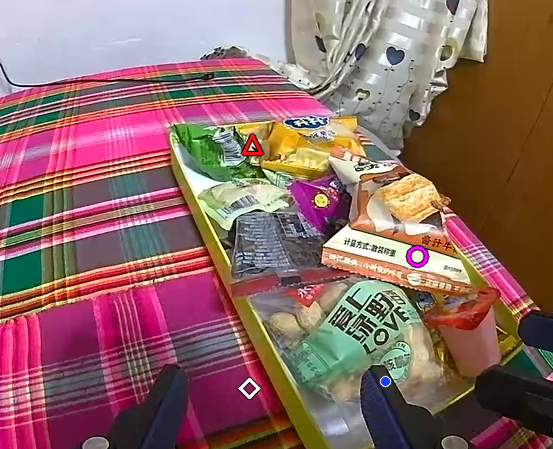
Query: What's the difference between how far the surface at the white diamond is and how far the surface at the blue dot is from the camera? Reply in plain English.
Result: In this image, the surface at the white diamond is behind the surface at the blue dot by roughly 8.0 centimetres.
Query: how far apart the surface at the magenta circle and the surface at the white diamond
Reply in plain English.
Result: The distance of the surface at the magenta circle from the surface at the white diamond is about 11.3 centimetres.
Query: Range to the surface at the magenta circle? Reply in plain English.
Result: The z-distance from the camera to the surface at the magenta circle is 18.5 centimetres.
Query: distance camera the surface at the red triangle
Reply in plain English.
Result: From the viewpoint of this photo, the surface at the red triangle is 30.8 centimetres away.
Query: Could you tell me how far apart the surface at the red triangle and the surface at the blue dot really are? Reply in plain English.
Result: A string stretched from the surface at the red triangle to the surface at the blue dot would measure 24.4 centimetres.
